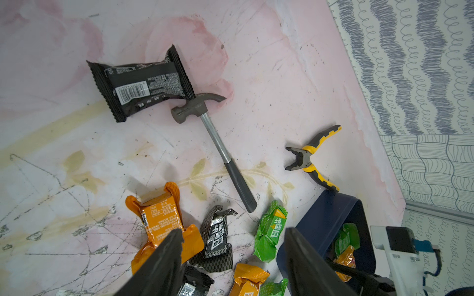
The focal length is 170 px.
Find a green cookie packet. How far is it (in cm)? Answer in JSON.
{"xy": [272, 221], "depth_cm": 24.6}
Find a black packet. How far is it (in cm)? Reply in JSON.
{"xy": [134, 86], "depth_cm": 14.9}
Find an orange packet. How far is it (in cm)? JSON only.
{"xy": [250, 275], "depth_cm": 22.9}
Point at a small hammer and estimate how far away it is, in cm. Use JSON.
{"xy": [195, 107], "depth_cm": 18.7}
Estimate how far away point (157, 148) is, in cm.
18.1
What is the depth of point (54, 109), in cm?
13.9
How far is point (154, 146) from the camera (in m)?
0.179
